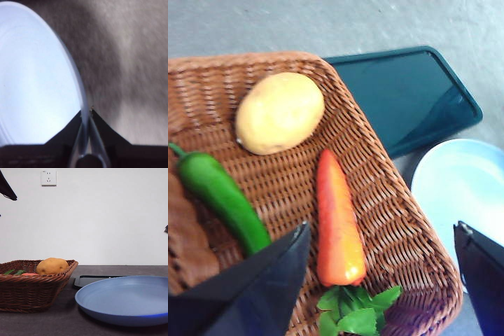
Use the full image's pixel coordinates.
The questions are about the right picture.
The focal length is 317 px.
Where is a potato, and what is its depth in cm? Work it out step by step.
Location: (280, 111)
Edge pixels: (245, 147), (312, 80)
Apparent size = √((312 - 245)² + (147 - 80)²) = 95 px
True size ≈ 9.0 cm
Depth = focal length · true size / apparent size = 317 · 9.0 / 95 = 30.0 cm
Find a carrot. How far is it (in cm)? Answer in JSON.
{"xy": [339, 221], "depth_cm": 27.9}
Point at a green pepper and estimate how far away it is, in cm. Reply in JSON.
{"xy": [220, 198], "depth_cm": 25.0}
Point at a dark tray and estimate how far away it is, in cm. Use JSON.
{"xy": [399, 94], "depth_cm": 46.2}
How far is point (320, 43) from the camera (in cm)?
44.5
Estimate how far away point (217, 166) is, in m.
0.259
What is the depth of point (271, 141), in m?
0.284
